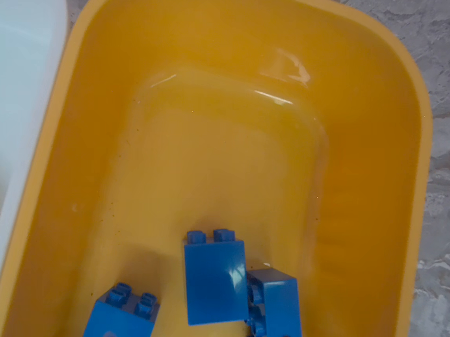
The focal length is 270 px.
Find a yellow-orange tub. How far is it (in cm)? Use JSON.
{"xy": [266, 73], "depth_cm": 16.4}
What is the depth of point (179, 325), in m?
0.17
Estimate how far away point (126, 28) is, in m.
0.13
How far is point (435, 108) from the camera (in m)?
0.20
